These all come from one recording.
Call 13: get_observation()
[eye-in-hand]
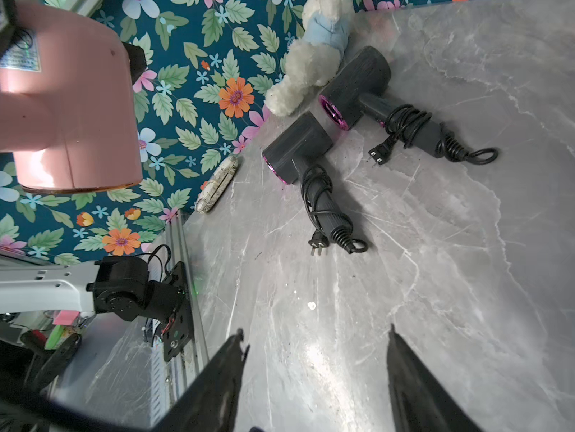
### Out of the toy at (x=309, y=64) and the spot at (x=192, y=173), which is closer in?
the toy at (x=309, y=64)

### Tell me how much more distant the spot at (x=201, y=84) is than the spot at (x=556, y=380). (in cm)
47.6 centimetres

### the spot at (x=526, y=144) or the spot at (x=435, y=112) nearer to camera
the spot at (x=526, y=144)

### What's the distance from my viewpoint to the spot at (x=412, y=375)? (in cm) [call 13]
7.0 centimetres

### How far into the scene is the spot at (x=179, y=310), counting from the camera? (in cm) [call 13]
51.2 centimetres

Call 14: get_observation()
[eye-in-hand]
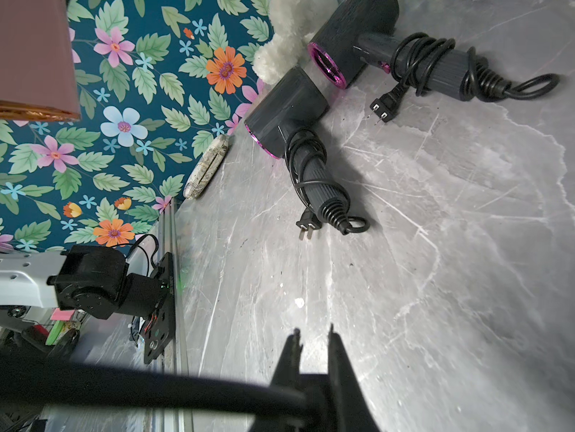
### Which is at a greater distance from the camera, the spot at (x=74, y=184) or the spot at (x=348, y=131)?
the spot at (x=74, y=184)

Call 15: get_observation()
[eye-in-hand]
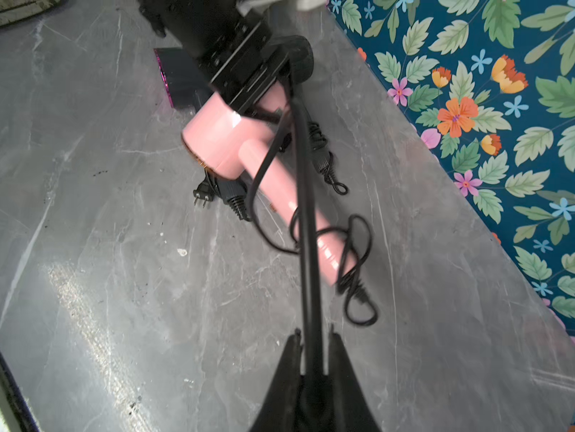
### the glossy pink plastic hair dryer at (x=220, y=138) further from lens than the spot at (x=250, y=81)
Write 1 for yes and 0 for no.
1

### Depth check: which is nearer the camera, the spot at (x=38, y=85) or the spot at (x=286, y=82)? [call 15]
the spot at (x=286, y=82)

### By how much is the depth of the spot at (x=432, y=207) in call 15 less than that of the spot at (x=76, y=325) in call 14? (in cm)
33.5 centimetres

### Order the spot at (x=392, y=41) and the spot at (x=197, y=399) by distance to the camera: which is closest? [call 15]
the spot at (x=197, y=399)

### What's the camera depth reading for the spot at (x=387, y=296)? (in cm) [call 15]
39.6 centimetres

